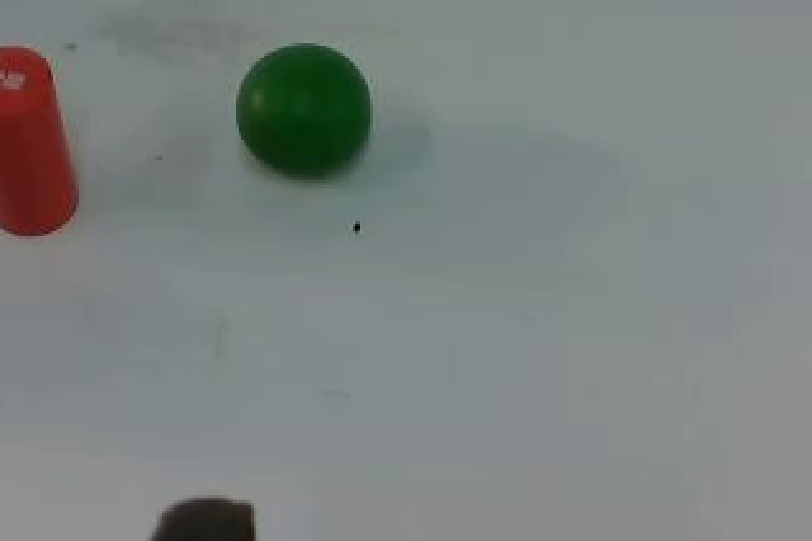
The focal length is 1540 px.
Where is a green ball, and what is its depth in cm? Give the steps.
Position in the image: (305, 95)
Opposite edges: (237, 110), (371, 110)
Size in the image = 371 - 237 = 134 px
Real size ≈ 4.3 cm
Depth = focal length × real size / size in the image = 1540 × 4.3 / 134 = 49.4 cm
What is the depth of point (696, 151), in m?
0.51
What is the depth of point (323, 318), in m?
0.47
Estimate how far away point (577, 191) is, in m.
0.50
